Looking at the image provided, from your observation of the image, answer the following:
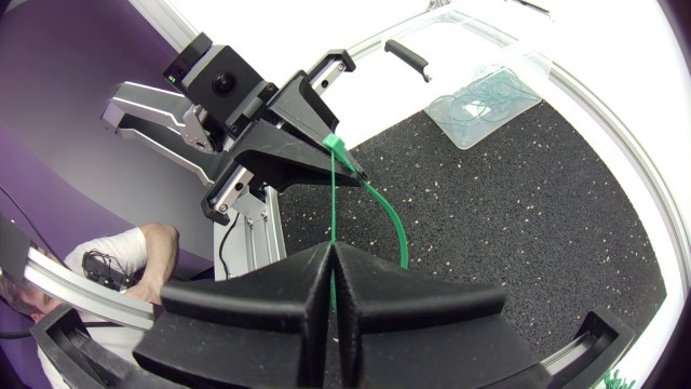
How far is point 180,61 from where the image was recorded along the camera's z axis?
0.160 m

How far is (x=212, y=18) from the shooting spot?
515 mm

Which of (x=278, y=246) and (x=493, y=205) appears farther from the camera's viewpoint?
(x=278, y=246)

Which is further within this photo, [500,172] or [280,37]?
[280,37]

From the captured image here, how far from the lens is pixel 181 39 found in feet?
1.617

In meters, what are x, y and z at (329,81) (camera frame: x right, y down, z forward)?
(-0.004, -0.077, 0.178)

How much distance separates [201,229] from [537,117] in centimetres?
187.0

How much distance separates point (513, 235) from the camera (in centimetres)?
27.1

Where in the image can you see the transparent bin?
[491,88]

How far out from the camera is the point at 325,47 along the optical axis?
0.687 metres

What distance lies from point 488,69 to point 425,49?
0.183 meters

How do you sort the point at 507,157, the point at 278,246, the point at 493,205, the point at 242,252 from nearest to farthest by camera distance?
1. the point at 493,205
2. the point at 507,157
3. the point at 278,246
4. the point at 242,252

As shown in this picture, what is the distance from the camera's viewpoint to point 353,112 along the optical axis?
56.6cm

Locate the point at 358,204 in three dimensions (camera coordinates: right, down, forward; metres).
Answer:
(0.041, 0.039, 0.421)

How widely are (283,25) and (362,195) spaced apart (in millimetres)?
548

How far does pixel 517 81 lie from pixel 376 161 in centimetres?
29.6

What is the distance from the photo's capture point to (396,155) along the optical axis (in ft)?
1.429

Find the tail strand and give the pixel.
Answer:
[334, 205]

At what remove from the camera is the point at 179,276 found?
149.0 centimetres
